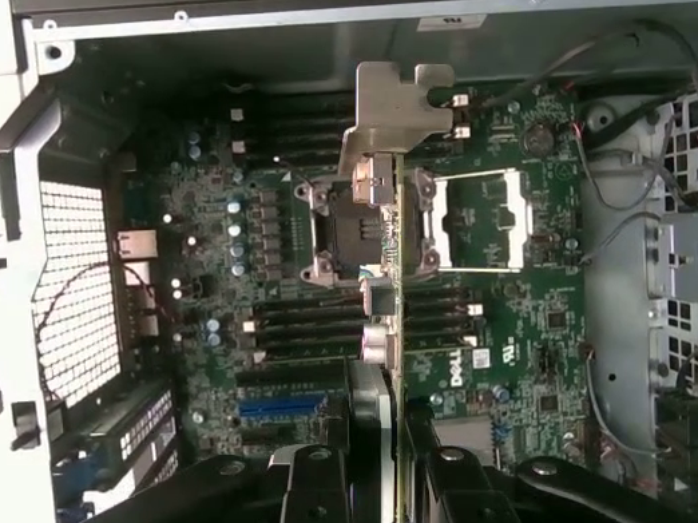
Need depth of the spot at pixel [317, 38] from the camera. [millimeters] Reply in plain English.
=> I'd say 257 millimetres.
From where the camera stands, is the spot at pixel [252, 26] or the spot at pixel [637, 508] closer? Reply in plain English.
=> The spot at pixel [637, 508].
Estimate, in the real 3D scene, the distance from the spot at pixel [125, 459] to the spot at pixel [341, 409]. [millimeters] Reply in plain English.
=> I'd say 186 millimetres.
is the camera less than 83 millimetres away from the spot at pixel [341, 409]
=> no
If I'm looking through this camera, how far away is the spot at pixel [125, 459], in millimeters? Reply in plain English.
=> The camera is 270 millimetres from the spot at pixel [125, 459].
